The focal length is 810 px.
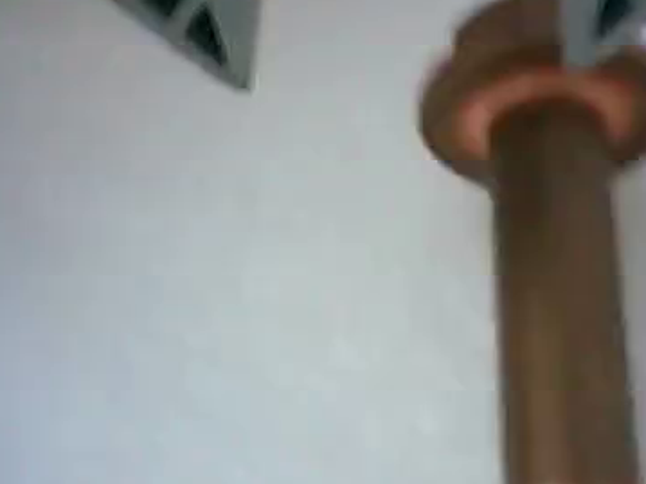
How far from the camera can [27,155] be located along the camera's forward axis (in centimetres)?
16.4

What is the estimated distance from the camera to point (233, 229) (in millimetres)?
185

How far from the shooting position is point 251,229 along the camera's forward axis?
0.18 meters

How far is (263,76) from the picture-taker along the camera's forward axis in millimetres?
163

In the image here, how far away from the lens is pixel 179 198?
0.581 ft

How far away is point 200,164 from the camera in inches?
6.81

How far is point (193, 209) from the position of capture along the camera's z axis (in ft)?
0.59

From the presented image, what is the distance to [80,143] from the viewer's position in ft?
0.54

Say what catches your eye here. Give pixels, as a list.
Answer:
- copper bolt [560, 326]
